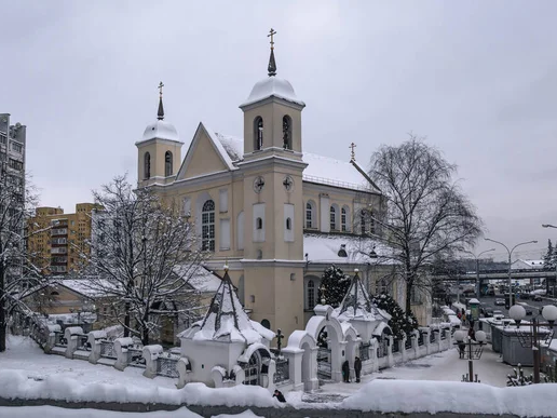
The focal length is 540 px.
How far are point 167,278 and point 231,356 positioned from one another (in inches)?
422

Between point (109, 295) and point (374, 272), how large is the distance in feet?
58.8

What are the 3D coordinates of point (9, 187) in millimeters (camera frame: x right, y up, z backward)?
(-12682, 1017, -25258)

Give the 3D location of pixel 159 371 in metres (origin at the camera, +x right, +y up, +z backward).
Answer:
(-4.57, -6.20, -20.65)

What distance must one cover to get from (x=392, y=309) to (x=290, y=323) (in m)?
5.77

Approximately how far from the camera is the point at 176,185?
1509 inches

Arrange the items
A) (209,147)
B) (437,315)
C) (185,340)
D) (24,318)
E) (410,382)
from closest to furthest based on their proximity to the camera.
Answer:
(410,382), (185,340), (24,318), (209,147), (437,315)

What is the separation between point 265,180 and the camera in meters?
31.6

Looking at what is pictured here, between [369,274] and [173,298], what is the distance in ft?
47.9

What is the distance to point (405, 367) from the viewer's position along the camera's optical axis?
2586 cm

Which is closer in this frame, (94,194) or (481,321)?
(94,194)

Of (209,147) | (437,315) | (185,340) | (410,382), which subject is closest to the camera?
(410,382)

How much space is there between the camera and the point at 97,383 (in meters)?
9.46

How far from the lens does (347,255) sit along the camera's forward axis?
117 ft

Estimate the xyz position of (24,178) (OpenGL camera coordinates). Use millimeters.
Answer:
(-13267, 1577, -28012)

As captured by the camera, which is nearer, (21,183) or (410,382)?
(410,382)

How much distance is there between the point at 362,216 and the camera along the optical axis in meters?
34.9

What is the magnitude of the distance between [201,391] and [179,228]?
1892 cm

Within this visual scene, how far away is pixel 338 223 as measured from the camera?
4064 cm

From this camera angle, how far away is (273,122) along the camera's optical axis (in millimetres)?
31392

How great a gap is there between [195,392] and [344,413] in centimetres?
250

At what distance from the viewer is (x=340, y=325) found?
75.4ft
